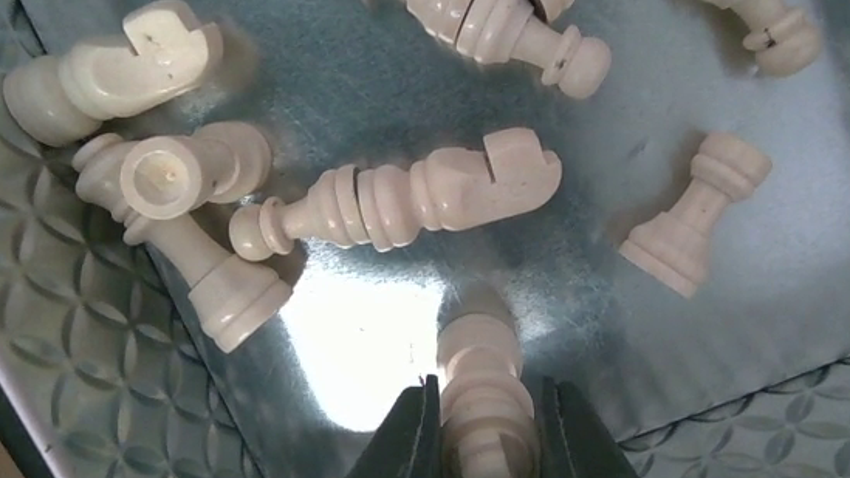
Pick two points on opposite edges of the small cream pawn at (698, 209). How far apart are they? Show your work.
Physical span: about 3.0 cm
Edges: (655, 275), (744, 142)
Span in pixels = sqrt((744 - 655)^2 + (275 - 142)^2) = 160 px
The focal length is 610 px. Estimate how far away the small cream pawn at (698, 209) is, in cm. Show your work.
Distance = focal length * physical span / span in pixels = 610 * 3.0 / 160 = 11.4 cm
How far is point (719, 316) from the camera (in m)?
0.13
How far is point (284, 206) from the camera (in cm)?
12.0
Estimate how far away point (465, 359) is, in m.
0.12
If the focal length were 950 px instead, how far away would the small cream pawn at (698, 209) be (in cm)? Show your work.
Distance = focal length * physical span / span in pixels = 950 * 3.0 / 160 = 17.8 cm
